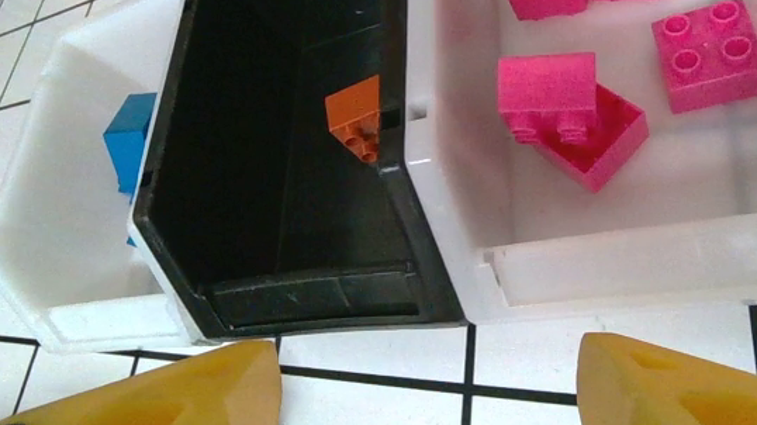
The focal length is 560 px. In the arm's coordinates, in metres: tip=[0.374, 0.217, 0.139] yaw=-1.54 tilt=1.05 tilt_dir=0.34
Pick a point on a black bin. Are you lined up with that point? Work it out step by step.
Black bin: at (289, 284)
Where the gripper would land if lowered straight down: (595, 416)
Gap right in the image ≈ -0.098 m
Gap up in the image ≈ 0.048 m
Image right, in the arm's axes = (cos(yaw), sin(yaw)) = (cos(-1.54), sin(-1.54)) = (0.031, -1.000)
Image up, in the arm's axes = (-sin(yaw), cos(yaw)) = (1.000, 0.031)
Move = gap right * image right + gap up * image up = -0.098 * (0.031, -1.000) + 0.048 * (1.000, 0.031) = (0.045, 0.099) m
Goal = tip + move = (0.374, 0.217) + (0.045, 0.099) = (0.419, 0.316) m
Distance to move = sqrt(0.045^2 + 0.099^2) = 0.109 m
Lined up (within 0.02 m)? 0.109 >= 0.02, so no
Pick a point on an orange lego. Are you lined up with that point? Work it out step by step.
Orange lego: at (359, 117)
Where the gripper would land if lowered straight down: (595, 416)
Gap right in the image ≈ -0.071 m
Gap up in the image ≈ 0.120 m
Image right, in the arm's axes = (cos(yaw), sin(yaw)) = (cos(-1.54), sin(-1.54)) = (0.031, -1.000)
Image up, in the arm's axes = (-sin(yaw), cos(yaw)) = (1.000, 0.031)
Move = gap right * image right + gap up * image up = -0.071 * (0.031, -1.000) + 0.120 * (1.000, 0.031) = (0.118, 0.075) m
Goal = tip + move = (0.374, 0.217) + (0.118, 0.075) = (0.492, 0.292) m
Distance to move = sqrt(0.118^2 + 0.075^2) = 0.140 m
Lined up (within 0.02 m)? 0.140 >= 0.02, so no
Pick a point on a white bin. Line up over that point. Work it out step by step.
White bin: at (48, 242)
Where the gripper would land if lowered straight down: (595, 416)
Gap right in the image ≈ -0.260 m
Gap up in the image ≈ 0.094 m
Image right, in the arm's axes = (cos(yaw), sin(yaw)) = (cos(-1.54), sin(-1.54)) = (0.031, -1.000)
Image up, in the arm's axes = (-sin(yaw), cos(yaw)) = (1.000, 0.031)
Move = gap right * image right + gap up * image up = -0.260 * (0.031, -1.000) + 0.094 * (1.000, 0.031) = (0.086, 0.263) m
Goal = tip + move = (0.374, 0.217) + (0.086, 0.263) = (0.460, 0.480) m
Distance to move = sqrt(0.086^2 + 0.263^2) = 0.277 m
Already lined up (within 0.02 m)? 0.277 >= 0.02, so no
